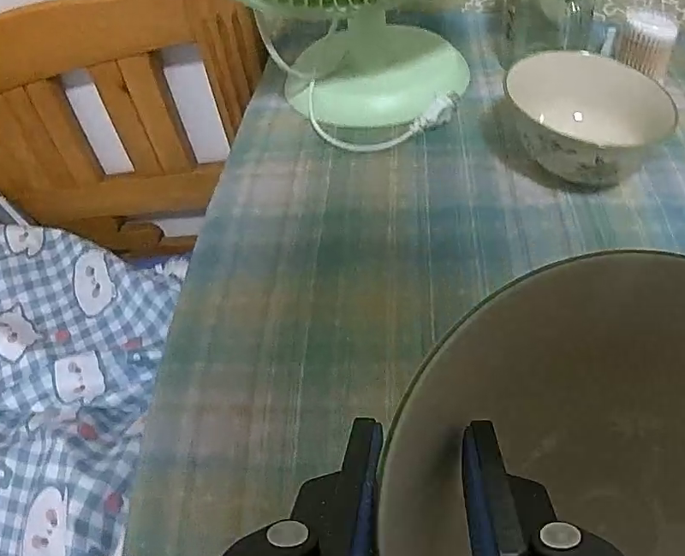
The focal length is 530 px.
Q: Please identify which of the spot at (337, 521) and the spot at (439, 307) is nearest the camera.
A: The spot at (337, 521) and the spot at (439, 307) differ in depth, and the closer of them is the spot at (337, 521).
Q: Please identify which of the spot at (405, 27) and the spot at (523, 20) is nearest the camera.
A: The spot at (405, 27) and the spot at (523, 20) differ in depth, and the closer of them is the spot at (523, 20).
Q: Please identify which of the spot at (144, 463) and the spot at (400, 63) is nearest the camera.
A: The spot at (144, 463) and the spot at (400, 63) differ in depth, and the closer of them is the spot at (144, 463).
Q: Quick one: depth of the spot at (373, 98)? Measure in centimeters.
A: From the look of it, the spot at (373, 98) is 42.7 centimetres from the camera.
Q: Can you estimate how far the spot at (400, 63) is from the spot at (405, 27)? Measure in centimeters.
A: Straight-line distance, the spot at (405, 27) to the spot at (400, 63): 8.1 centimetres.
